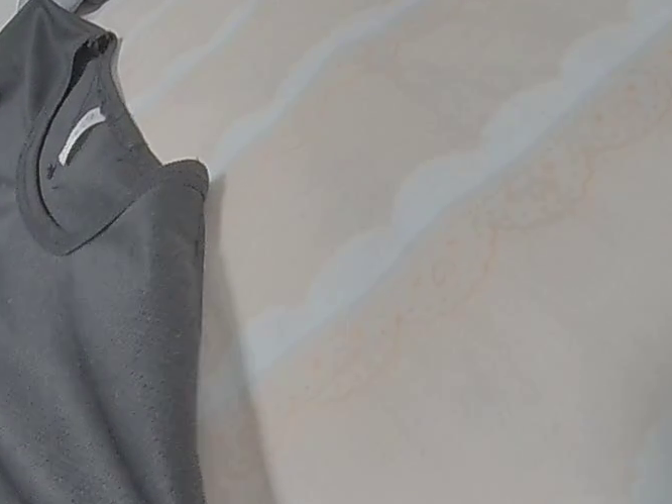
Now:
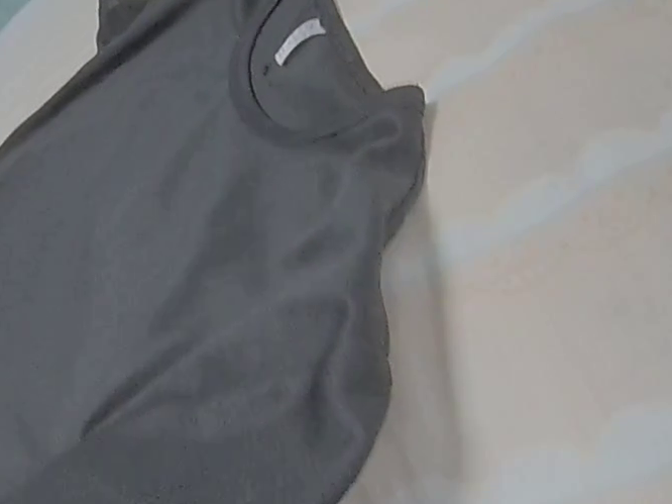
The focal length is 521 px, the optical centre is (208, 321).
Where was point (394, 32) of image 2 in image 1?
[176, 104]
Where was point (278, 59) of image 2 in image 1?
[62, 157]
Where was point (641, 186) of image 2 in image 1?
[477, 221]
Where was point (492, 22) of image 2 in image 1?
[276, 70]
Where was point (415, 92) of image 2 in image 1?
[193, 167]
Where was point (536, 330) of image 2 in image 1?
[381, 444]
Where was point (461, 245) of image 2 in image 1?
[272, 346]
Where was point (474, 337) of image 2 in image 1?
[306, 467]
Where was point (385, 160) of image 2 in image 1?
[168, 257]
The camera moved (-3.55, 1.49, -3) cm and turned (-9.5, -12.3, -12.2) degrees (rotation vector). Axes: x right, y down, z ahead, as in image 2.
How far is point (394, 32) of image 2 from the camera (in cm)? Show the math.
Match in image 1: (176, 104)
Lens distortion: too large to triangulate
Depth by eye ≈ 22.1 cm
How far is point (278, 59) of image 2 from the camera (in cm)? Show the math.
Match in image 1: (62, 157)
Lens distortion: too large to triangulate
Depth by eye ≈ 26.2 cm
